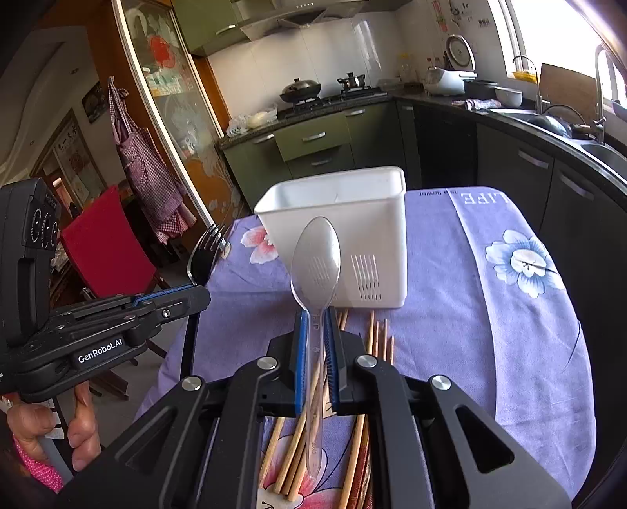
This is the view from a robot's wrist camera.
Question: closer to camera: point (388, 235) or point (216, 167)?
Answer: point (388, 235)

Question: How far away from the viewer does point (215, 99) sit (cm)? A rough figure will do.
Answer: 154 centimeters

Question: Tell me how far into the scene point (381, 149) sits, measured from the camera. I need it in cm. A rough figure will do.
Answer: 155 centimeters

